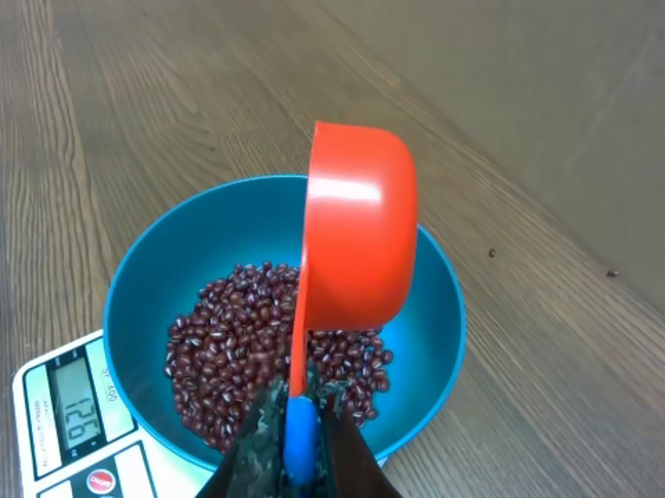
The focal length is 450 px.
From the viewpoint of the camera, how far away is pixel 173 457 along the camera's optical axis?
233mm

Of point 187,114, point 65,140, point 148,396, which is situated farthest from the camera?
point 187,114

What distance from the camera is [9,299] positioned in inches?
12.19

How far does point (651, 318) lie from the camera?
35.3 cm

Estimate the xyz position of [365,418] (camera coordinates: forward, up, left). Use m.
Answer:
(0.233, -0.087, -0.016)

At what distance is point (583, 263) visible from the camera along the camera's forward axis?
1.264 ft

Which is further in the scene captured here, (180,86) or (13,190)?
(180,86)

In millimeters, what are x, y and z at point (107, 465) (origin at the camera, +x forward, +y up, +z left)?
(231, -114, 119)

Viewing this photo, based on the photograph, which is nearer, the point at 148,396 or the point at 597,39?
the point at 148,396

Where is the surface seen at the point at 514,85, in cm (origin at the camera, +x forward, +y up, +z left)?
(41.8, 15.1, -16.7)

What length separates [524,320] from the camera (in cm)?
34.2

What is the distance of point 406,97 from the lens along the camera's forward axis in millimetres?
537

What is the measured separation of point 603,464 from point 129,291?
0.957 feet

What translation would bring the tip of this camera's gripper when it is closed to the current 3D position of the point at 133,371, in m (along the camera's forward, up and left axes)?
(0.104, -0.021, 0.085)

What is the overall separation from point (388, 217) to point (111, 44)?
60.0cm

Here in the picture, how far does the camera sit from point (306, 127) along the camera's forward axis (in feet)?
1.567

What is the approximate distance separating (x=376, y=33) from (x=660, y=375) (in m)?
0.489

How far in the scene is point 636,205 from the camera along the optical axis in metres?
0.350

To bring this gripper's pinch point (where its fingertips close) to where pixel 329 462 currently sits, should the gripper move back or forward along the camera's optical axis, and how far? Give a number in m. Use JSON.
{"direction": "back", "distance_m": 0.032}

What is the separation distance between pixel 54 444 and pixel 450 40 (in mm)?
487

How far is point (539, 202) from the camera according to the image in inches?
16.97

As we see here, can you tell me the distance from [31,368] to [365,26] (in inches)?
21.97

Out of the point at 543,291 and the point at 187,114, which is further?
the point at 187,114

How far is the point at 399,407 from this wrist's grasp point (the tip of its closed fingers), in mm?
149

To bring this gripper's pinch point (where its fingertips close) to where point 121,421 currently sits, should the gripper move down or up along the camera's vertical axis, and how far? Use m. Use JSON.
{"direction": "down", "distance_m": 0.062}

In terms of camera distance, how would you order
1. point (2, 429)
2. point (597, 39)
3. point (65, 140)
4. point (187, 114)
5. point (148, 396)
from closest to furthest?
point (148, 396) → point (2, 429) → point (597, 39) → point (65, 140) → point (187, 114)

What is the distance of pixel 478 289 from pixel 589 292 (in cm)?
9.1
